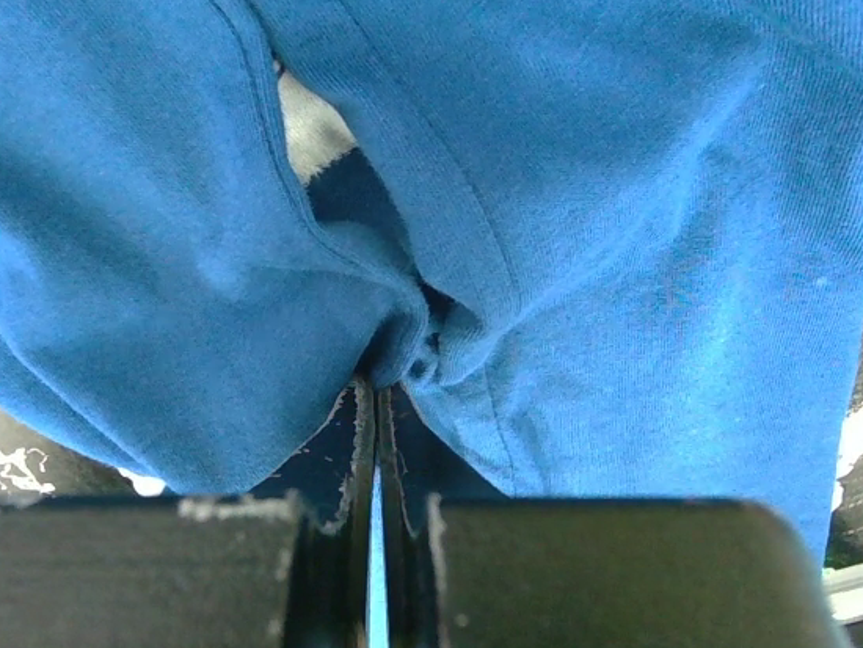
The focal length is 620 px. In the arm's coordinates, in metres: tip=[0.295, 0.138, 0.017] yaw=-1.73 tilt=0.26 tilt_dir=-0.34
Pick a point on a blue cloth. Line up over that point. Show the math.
Blue cloth: at (617, 127)
Where the gripper would land: (376, 385)
Offset right in the picture ≈ 0.044 m
Offset up in the picture ≈ 0.065 m
Picture right, in the arm's axes = (cos(yaw), sin(yaw)) = (cos(-1.73), sin(-1.73)) = (-0.159, -0.987)
Picture up, in the arm's axes = (-sin(yaw), cos(yaw)) = (0.987, -0.159)
Move = offset right · picture right + offset up · picture up = 0.044 · (-0.159, -0.987) + 0.065 · (0.987, -0.159) = (0.057, -0.054) m
Target = tip + move = (0.295, 0.138) + (0.057, -0.054) = (0.352, 0.084) m
Distance to move = √(0.057² + (-0.054)²) = 0.079 m
Lined up to begin with (within 0.02 m)? 0.079 ≥ 0.02, so no
